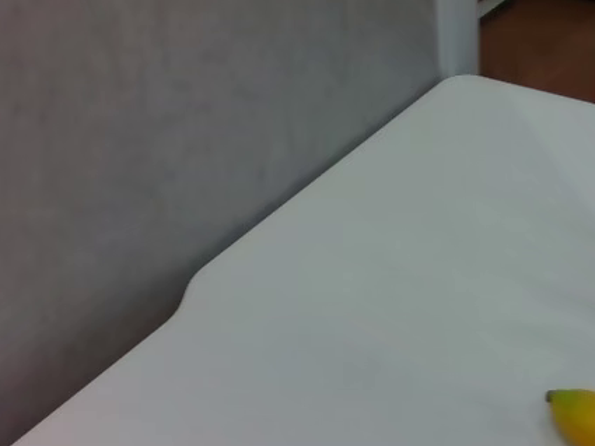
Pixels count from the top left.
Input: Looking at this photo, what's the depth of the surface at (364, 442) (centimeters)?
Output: Approximately 55.5 centimeters
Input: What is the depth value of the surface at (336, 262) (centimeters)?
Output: Approximately 71.3 centimeters
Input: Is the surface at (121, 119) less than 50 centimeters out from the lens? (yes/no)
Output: No
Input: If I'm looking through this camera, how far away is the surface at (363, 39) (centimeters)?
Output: Approximately 81.5 centimeters
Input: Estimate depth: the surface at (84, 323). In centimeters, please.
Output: Approximately 67.9 centimeters
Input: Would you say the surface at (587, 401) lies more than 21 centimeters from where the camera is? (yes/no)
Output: Yes
